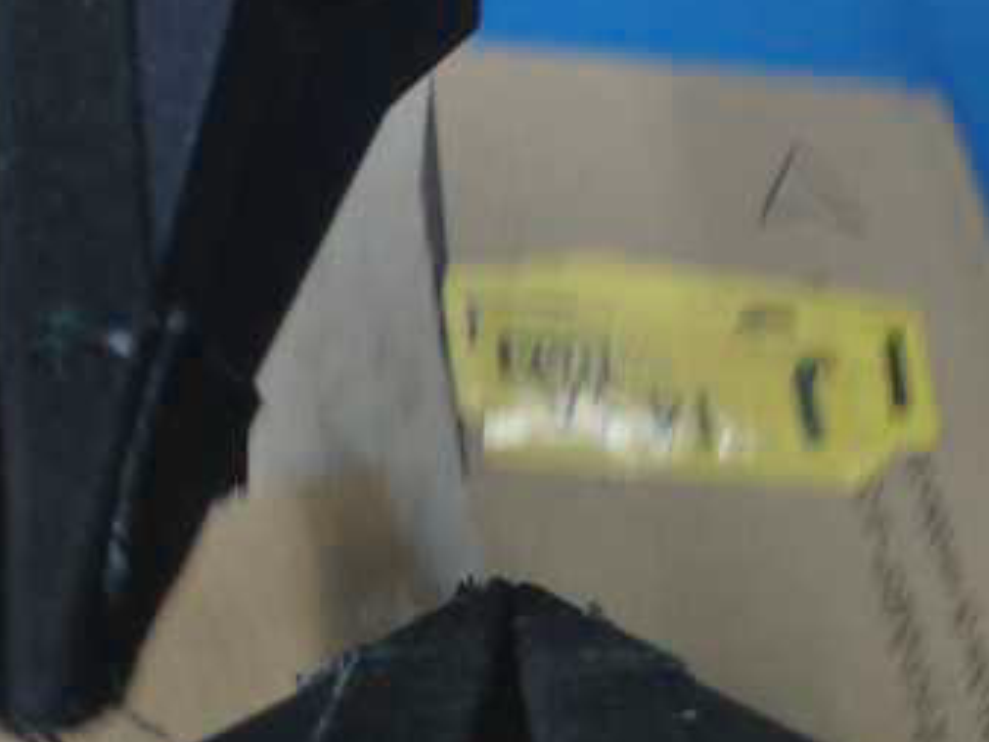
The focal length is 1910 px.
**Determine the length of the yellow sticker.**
About 6 centimetres

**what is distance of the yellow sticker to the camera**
About 23 centimetres

